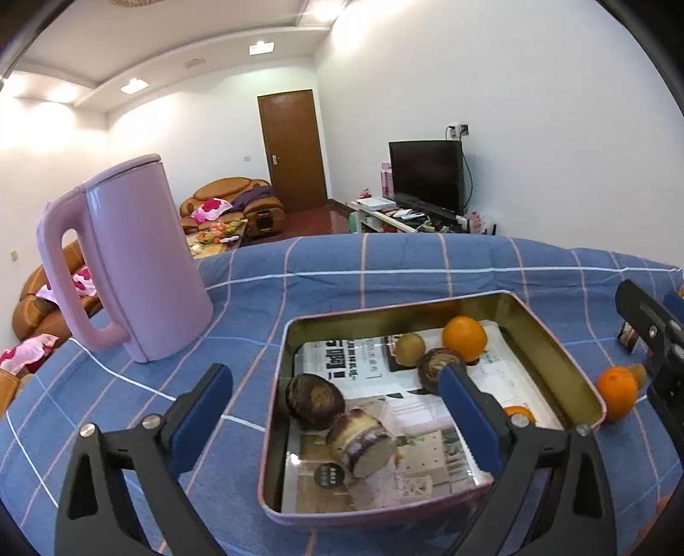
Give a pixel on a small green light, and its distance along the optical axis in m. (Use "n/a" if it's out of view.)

n/a

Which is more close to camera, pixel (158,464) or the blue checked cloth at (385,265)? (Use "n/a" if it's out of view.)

Pixel (158,464)

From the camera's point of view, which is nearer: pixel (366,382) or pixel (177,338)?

Pixel (366,382)

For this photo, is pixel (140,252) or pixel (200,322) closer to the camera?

Pixel (140,252)

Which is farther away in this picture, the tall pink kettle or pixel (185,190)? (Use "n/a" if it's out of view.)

Pixel (185,190)

